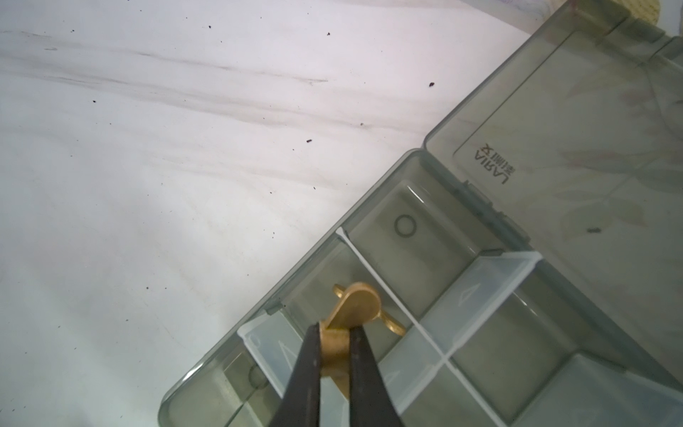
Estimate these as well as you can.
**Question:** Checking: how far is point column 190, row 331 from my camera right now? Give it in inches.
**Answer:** 6.8 in

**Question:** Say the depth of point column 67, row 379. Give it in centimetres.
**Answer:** 17.7 cm

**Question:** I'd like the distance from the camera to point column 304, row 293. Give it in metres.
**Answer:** 0.169 m

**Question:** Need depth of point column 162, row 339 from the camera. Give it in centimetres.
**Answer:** 17.5 cm

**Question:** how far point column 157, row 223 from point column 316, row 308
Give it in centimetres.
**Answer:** 14.3 cm

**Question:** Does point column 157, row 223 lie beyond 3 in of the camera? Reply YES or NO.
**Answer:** YES

